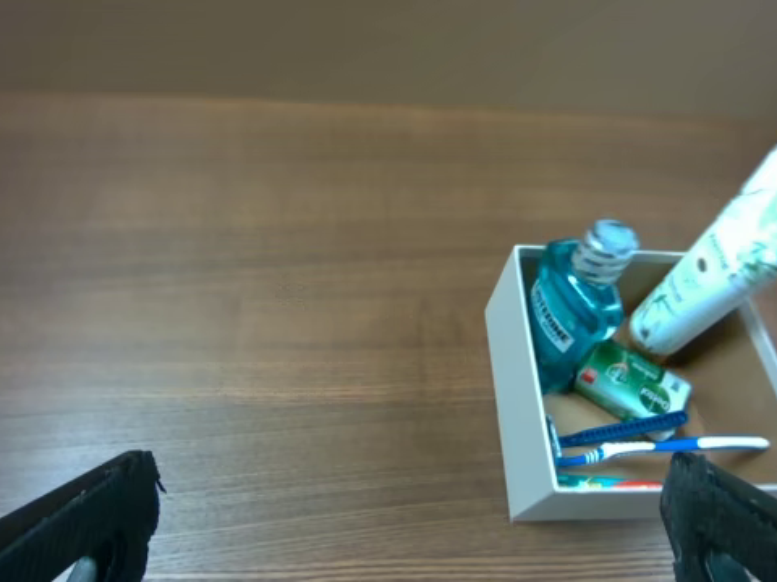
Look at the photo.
Between the teal mouthwash bottle and the white tube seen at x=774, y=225, the closer to the fingers is the teal mouthwash bottle.
